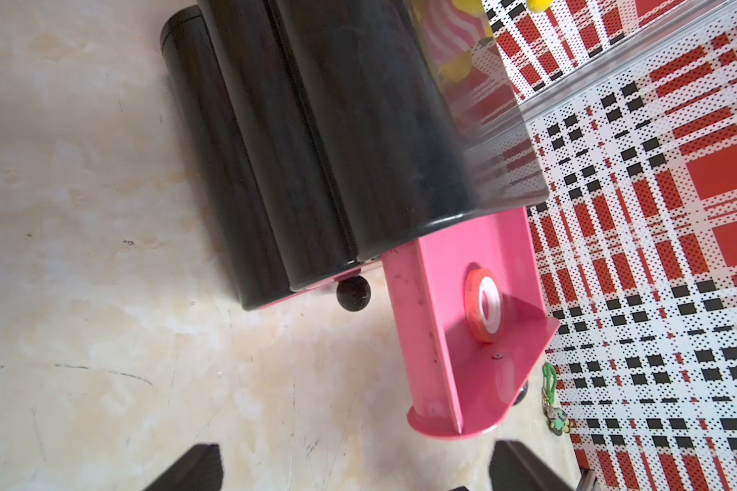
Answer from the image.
Quick check: fingertips to the round black knob at 352,287, along the approach axis, how far? -> 18.7 centimeters
